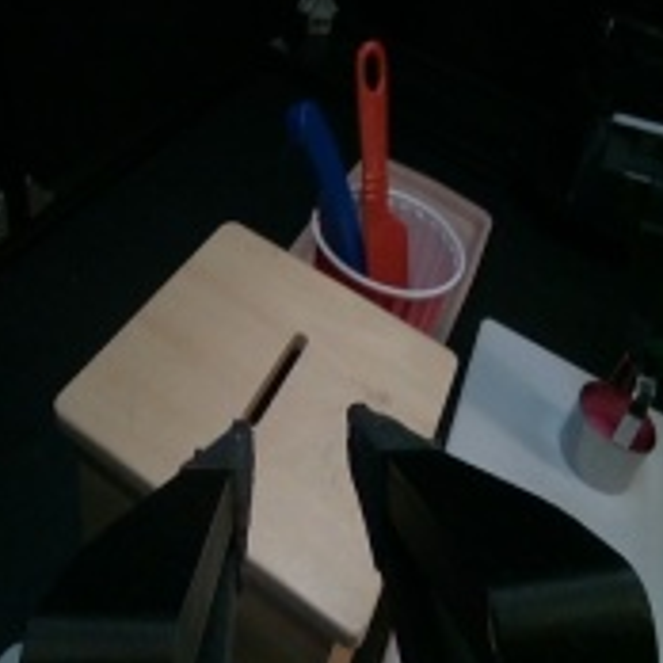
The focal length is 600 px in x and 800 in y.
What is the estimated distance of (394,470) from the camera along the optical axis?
10.9 centimetres

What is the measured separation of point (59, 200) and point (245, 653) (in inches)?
14.78

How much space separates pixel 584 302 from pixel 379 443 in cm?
51.1

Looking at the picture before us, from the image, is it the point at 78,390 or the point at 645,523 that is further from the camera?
the point at 645,523

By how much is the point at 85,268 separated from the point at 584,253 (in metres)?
0.486

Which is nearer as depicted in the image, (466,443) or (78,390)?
(78,390)

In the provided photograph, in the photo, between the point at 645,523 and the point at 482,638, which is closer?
the point at 482,638

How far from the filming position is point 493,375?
476 mm

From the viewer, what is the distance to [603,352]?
0.537 m

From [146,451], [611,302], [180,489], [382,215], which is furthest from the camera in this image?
[611,302]

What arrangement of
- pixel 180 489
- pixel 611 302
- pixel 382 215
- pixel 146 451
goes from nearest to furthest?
1. pixel 180 489
2. pixel 146 451
3. pixel 382 215
4. pixel 611 302

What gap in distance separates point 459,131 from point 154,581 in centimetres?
72.1

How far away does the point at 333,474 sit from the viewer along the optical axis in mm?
246

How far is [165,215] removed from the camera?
537 millimetres

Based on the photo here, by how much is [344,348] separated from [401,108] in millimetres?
509

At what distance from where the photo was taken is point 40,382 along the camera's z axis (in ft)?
1.299

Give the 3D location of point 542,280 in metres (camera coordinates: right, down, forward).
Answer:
(0.201, -0.037, 0.586)

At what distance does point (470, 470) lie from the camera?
0.106 meters

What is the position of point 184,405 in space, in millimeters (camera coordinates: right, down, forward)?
(-63, 24, 250)

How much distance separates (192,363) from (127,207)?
0.309 metres

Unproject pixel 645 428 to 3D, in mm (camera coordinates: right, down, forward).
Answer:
(213, 50, 419)

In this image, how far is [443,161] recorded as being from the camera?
0.687m

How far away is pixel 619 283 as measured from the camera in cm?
60.9
